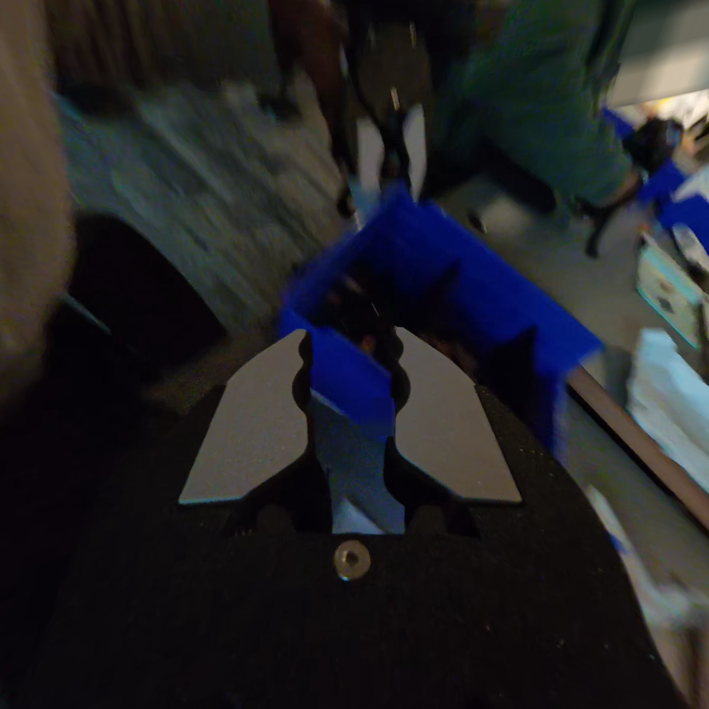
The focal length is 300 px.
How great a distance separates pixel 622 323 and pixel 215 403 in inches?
26.16

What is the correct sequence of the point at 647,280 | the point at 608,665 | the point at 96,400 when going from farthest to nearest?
the point at 647,280 > the point at 96,400 > the point at 608,665

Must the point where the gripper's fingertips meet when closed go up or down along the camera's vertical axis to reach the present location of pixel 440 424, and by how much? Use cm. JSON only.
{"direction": "down", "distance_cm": 2.9}

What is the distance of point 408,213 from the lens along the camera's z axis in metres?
0.313

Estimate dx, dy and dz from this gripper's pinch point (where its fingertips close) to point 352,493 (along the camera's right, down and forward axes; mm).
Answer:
(-1, 127, 107)

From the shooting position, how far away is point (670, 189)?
3.106 feet

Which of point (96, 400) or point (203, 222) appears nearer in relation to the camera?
point (96, 400)

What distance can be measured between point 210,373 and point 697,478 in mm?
612

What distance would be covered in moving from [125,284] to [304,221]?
1136 mm

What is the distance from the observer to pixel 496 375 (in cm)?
34.2

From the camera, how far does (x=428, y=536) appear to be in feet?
0.174

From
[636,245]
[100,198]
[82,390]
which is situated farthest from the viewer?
[100,198]

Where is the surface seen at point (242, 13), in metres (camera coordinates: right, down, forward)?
(-0.090, -0.272, 0.238)

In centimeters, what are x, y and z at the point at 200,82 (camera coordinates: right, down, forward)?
(-14.4, -25.4, 27.8)

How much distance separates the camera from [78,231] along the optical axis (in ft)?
1.027

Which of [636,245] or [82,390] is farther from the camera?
[636,245]

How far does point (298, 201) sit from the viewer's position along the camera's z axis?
53.28 inches

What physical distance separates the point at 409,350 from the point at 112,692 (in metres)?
0.097

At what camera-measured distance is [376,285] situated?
351 millimetres

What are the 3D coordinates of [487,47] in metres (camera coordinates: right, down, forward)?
(0.083, -0.193, 0.186)

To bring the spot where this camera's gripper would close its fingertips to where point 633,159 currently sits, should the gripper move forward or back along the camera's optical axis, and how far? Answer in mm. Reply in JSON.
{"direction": "forward", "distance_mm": 363}

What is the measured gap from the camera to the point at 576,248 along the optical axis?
0.572 meters

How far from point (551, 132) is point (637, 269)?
46.7cm

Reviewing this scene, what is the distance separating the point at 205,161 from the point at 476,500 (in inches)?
61.87

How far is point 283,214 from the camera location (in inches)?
50.56

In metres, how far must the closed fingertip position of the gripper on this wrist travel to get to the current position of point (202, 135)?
1.620

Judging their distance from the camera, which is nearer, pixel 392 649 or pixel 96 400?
pixel 392 649
